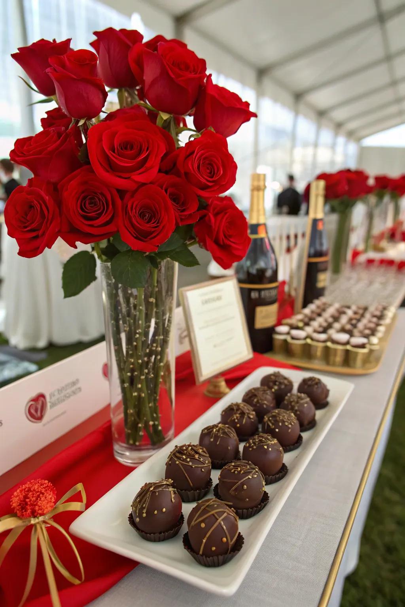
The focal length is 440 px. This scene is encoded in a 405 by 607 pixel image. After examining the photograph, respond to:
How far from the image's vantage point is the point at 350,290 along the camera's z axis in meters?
1.83

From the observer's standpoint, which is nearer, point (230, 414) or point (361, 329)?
point (230, 414)

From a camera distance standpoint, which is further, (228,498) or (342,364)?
(342,364)

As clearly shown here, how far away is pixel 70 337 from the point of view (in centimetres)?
337

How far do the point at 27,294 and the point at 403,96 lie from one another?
1495cm

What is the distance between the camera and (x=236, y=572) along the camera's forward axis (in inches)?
16.5

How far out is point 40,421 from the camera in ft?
2.30

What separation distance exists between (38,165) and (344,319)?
3.17 ft

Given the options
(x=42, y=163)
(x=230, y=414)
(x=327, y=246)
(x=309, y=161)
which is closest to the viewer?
(x=42, y=163)

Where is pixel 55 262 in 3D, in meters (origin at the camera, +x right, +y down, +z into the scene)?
(-1.05, -0.29, 3.14)

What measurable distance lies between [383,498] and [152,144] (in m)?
1.77

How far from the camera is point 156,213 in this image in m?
0.51

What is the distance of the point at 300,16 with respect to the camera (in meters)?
6.63

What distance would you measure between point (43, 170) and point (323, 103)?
13590mm

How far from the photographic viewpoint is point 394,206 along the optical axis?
3266 mm

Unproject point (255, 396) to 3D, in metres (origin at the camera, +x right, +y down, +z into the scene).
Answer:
(0.09, 0.16, 0.77)

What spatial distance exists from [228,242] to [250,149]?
29.4 ft

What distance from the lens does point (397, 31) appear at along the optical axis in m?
8.66

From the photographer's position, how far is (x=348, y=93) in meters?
11.9

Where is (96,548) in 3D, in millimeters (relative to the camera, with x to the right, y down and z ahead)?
(-122, 281, 501)

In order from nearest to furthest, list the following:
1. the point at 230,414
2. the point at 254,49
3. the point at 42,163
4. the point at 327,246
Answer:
the point at 42,163
the point at 230,414
the point at 327,246
the point at 254,49

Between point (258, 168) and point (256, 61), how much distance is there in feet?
6.88
